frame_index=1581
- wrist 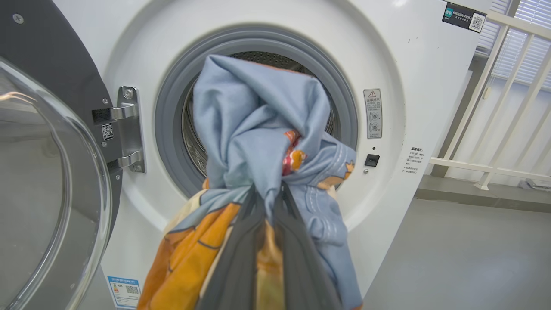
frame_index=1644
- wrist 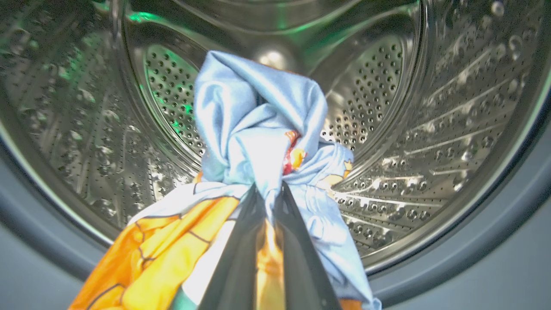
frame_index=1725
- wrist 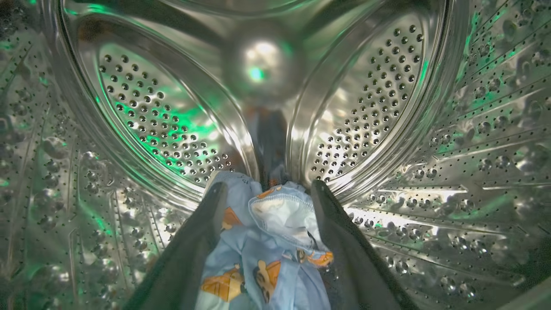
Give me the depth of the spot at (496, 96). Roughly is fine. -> Estimated at 0.23 meters.
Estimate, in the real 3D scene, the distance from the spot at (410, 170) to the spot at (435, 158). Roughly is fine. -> 0.04 meters
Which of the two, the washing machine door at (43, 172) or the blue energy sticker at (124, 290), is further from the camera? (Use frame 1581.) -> The more distant is the blue energy sticker.
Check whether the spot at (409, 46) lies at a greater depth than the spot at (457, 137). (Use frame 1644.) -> yes
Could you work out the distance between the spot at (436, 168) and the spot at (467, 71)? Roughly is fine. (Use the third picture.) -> The distance is about 0.13 meters.
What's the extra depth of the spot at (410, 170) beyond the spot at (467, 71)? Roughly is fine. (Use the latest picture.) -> By about 0.06 meters.
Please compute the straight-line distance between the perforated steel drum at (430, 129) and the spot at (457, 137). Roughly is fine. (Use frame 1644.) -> Roughly 0.05 meters.
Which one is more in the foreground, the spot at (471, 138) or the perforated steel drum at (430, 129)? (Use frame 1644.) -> The spot at (471, 138) is in front.
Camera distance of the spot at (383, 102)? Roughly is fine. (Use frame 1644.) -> Approximately 0.39 meters.
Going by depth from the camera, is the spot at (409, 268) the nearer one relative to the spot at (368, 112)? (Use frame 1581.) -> no
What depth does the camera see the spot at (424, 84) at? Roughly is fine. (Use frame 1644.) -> It's about 0.35 meters away.
